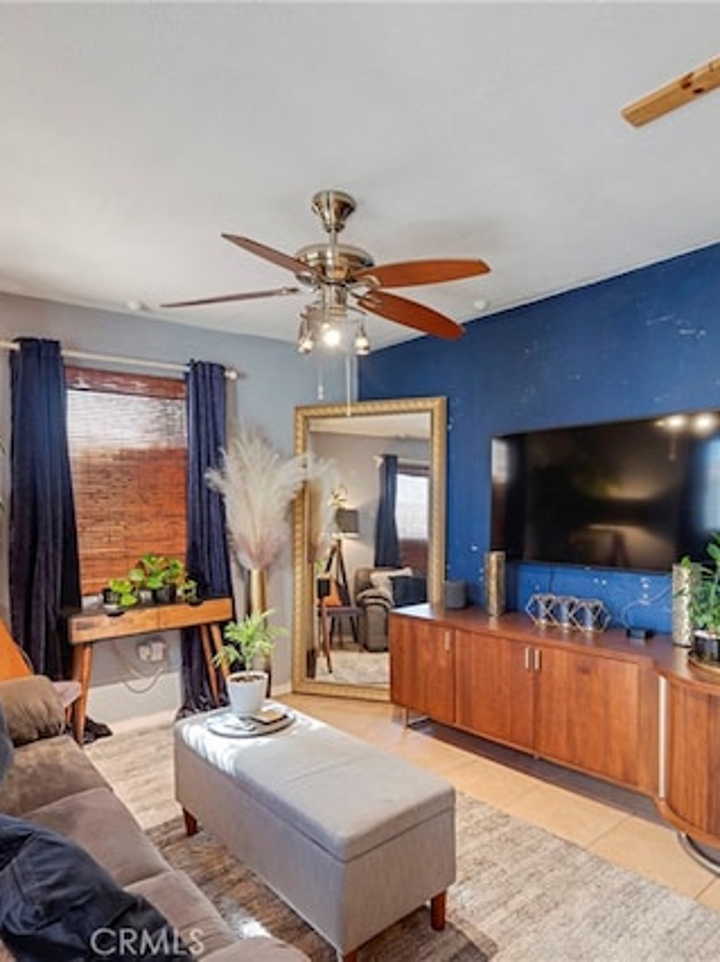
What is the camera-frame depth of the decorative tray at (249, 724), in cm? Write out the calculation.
Edges: (206, 730), (293, 714)
True span across the view ~ 35.6 cm
Span in pixels = sqrt((293 - 206)**2 + (730 - 714)**2) = 88 px
Focal length ~ 600 px
Distance from the camera = focal length * true span / span in pixels = 600 * 35.6 / 88 = 242.7 cm
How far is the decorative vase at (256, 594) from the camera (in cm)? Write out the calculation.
Edges: (256, 568), (257, 614)
True span across the view ~ 31.6 cm
Span in pixels = sqrt((257 - 256)**2 + (614 - 568)**2) = 46 px
Distance from the camera = focal length * true span / span in pixels = 600 * 31.6 / 46 = 412.2 cm
